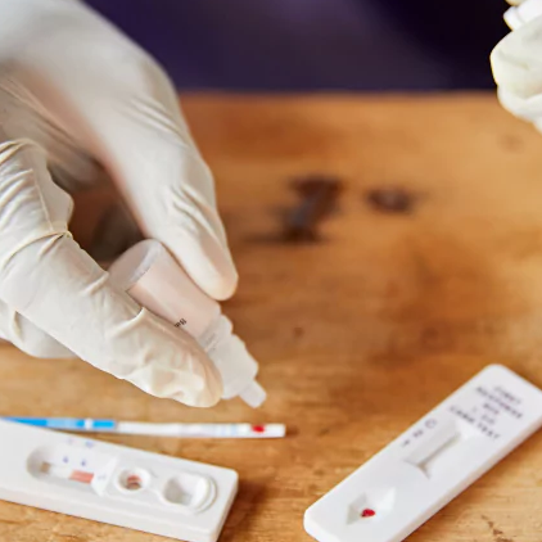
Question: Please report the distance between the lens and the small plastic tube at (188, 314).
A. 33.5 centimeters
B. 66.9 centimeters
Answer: A.

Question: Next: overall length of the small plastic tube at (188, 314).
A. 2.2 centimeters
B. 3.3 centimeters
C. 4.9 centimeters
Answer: C.

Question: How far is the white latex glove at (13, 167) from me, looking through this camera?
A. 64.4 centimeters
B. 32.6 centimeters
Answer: B.

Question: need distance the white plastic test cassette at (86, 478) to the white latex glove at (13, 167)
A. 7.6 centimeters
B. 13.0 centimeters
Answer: A.

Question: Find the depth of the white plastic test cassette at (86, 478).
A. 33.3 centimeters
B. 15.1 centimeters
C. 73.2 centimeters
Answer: A.

